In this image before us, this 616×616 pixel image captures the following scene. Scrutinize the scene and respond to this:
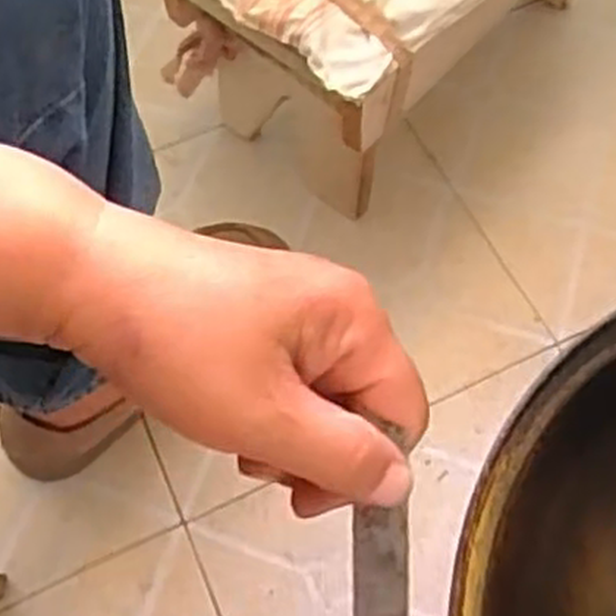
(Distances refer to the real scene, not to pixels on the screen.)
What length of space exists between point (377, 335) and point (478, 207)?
526 mm

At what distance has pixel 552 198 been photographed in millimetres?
799

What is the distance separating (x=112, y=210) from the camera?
10.82 inches

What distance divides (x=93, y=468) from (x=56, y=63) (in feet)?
1.28

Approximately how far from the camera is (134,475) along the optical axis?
2.221 feet

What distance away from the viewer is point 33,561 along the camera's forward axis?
655mm

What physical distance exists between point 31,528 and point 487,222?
42.4cm

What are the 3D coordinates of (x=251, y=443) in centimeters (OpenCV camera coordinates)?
(-1.6, 3.6, 26.6)

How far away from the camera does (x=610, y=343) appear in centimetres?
40.3

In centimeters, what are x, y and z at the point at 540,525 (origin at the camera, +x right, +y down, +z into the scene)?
(10.1, 9.3, 42.7)

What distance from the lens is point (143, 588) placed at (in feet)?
2.13

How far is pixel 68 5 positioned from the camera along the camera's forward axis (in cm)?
35.7

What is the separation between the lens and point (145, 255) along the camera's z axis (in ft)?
0.86

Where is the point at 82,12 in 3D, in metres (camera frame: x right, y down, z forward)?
(-0.094, -0.123, 0.371)

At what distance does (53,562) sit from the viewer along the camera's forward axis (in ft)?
2.15

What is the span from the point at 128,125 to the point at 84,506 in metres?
0.30
